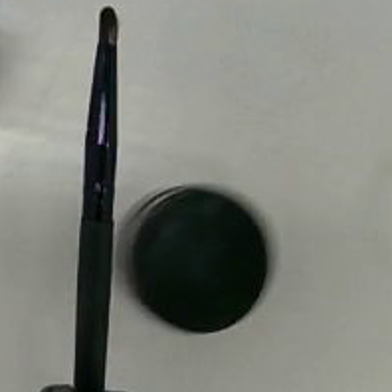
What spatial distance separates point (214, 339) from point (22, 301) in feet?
0.224

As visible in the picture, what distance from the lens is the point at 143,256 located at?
0.231 m

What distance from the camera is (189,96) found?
266 millimetres

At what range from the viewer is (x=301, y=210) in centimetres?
27.6

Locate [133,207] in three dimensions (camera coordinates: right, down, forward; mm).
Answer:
(-21, 4, 261)

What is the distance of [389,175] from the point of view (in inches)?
11.16

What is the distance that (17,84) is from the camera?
25.2cm

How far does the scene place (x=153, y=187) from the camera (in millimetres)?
263

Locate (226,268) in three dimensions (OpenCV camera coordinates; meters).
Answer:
(0.009, 0.022, 0.237)

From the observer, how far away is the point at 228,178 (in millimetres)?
270

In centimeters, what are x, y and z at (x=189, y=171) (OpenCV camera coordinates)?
(-0.3, -0.8, 26.6)

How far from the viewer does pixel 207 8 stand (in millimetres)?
267

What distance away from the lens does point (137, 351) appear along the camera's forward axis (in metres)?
0.263
